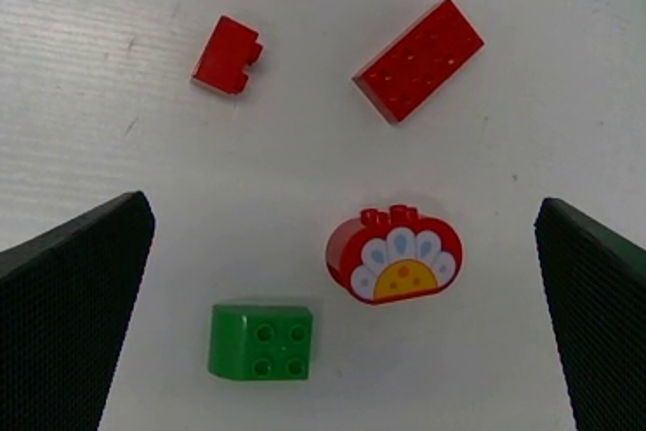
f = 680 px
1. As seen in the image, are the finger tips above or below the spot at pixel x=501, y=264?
Above.
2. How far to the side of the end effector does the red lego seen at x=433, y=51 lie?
Right: 3.7 centimetres.
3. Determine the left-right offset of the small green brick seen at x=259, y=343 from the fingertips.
Left: 4.6 centimetres.
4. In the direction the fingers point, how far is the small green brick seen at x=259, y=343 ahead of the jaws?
4.3 centimetres.
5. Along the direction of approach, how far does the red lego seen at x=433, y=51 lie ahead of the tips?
16.9 centimetres.
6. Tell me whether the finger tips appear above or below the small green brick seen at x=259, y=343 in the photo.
Above.
